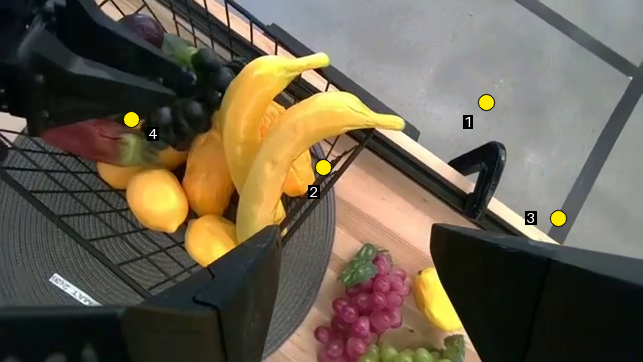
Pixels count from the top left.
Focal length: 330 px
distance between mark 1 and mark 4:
1428 mm
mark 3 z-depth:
1327 mm
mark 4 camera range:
291 mm
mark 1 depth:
1393 mm
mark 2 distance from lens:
388 mm
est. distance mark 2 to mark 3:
1348 mm
